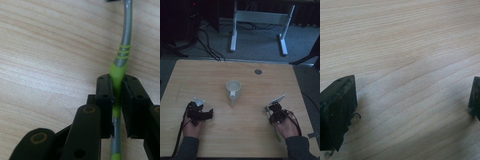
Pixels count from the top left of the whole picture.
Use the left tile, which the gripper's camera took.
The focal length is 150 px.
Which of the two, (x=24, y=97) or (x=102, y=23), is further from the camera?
(x=24, y=97)

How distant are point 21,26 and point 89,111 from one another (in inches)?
3.67

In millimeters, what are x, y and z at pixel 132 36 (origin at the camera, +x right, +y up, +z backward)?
(41, 34, -110)

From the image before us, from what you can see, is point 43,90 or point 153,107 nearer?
point 153,107

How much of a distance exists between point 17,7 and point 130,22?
9.1 cm

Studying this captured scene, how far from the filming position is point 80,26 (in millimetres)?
116

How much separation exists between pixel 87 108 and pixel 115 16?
77 mm

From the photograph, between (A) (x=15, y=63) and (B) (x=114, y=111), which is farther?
(A) (x=15, y=63)

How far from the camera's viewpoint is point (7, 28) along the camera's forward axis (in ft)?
0.42

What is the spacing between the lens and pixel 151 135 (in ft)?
0.22

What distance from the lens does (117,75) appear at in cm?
9.2

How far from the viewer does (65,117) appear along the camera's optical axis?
13.0 centimetres

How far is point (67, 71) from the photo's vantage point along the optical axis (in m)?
0.12

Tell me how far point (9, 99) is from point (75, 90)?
0.06 metres

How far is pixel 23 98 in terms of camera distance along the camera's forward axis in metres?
0.13

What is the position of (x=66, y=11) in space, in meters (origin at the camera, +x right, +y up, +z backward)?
(-0.010, 0.053, -0.116)

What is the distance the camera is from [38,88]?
13.0 centimetres

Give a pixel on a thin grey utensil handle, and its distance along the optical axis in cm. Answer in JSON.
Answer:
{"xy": [126, 26], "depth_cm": 8.3}
